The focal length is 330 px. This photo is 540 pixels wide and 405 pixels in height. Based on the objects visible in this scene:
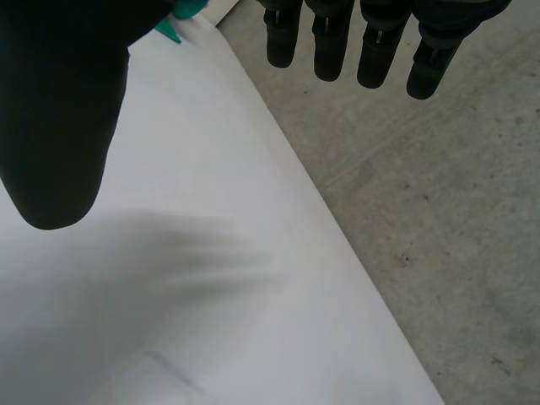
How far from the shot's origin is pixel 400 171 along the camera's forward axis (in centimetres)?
63.4

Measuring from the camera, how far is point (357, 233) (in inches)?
26.08

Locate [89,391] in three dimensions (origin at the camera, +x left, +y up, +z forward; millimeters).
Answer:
(84, -91, 156)

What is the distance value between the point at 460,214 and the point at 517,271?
0.12 metres

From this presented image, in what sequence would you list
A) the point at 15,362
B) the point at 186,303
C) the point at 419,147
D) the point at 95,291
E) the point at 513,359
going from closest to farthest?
1. the point at 15,362
2. the point at 95,291
3. the point at 186,303
4. the point at 513,359
5. the point at 419,147

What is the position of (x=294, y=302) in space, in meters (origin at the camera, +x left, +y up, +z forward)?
(-0.029, -0.108, 0.349)

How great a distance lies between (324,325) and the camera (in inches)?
14.60

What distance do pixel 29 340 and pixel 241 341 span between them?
0.470 feet

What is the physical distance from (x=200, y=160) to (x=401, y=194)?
417mm

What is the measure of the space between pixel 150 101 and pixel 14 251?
0.24m

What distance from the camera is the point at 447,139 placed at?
1.959 ft

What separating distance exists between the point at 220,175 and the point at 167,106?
10.4cm

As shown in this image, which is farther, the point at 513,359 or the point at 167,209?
the point at 513,359

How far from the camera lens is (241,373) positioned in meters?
0.23

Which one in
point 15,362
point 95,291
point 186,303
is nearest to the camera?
point 15,362

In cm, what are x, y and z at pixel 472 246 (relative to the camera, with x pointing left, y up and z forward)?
(-34.6, -7.9, 55.6)

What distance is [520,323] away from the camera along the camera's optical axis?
51.1 centimetres

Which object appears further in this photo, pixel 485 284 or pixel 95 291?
pixel 485 284

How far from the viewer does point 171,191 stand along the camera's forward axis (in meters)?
0.30

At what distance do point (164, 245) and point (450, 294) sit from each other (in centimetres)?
51.8

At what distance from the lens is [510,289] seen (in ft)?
1.71

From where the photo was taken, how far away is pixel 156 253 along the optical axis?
0.24m

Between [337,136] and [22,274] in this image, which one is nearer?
[22,274]
